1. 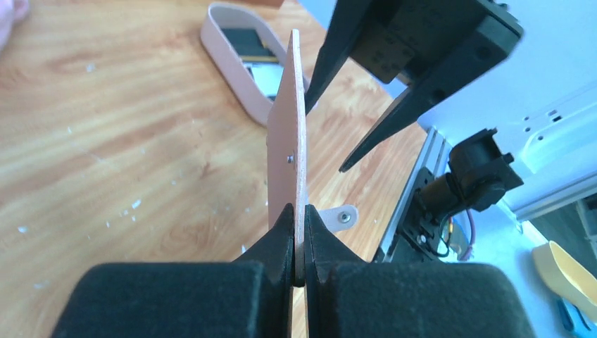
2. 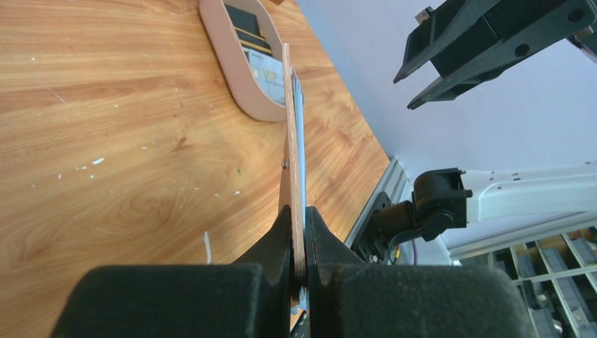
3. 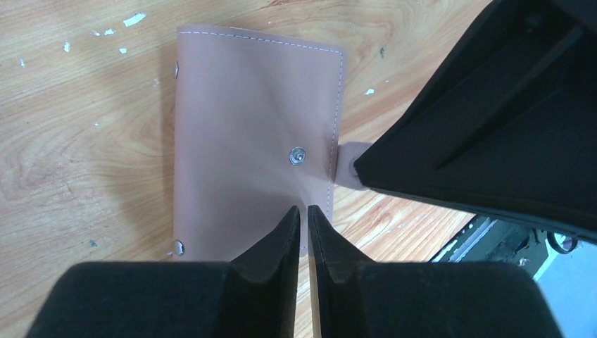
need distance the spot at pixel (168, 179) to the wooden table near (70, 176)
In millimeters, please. 35
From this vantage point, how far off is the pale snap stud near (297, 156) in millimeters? 143
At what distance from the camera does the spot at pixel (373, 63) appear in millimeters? 182
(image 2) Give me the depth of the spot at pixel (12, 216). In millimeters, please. 169
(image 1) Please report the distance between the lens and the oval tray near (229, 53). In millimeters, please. 369
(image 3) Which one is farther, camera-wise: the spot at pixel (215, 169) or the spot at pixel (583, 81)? spot at pixel (215, 169)
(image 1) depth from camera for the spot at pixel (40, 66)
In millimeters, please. 266
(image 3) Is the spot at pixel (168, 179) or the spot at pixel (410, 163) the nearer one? spot at pixel (410, 163)
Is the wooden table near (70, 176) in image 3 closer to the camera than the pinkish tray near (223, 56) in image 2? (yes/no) yes
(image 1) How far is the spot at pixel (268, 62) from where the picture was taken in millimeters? 428
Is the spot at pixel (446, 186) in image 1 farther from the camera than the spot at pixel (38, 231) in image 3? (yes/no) yes
